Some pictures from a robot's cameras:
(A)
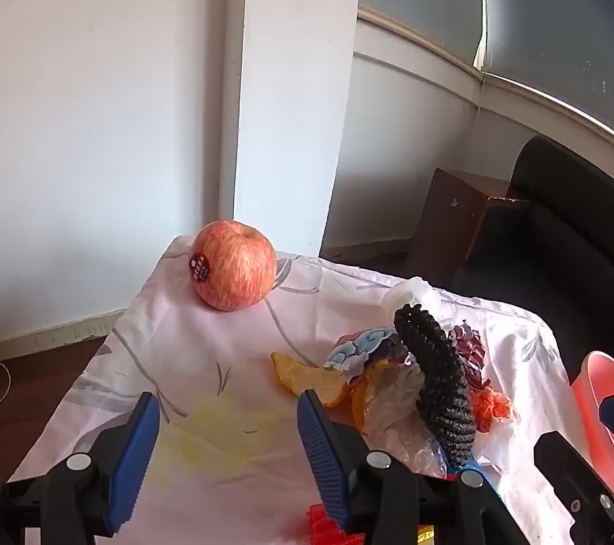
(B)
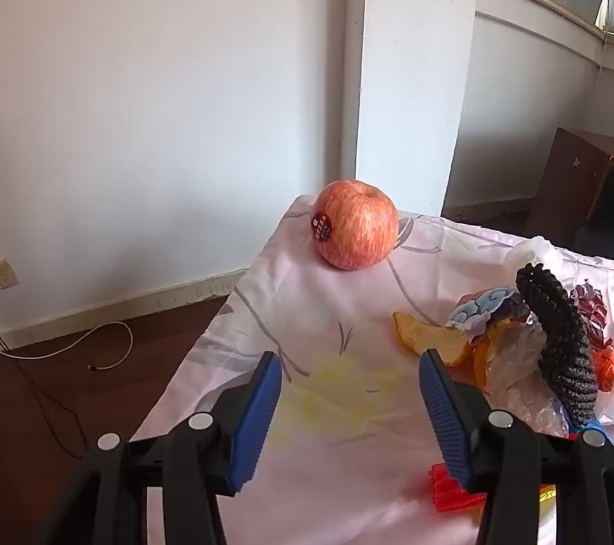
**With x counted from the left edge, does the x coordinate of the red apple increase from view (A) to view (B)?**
yes

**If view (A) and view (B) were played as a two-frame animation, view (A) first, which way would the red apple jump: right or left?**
right

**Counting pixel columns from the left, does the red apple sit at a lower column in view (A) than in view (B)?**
yes

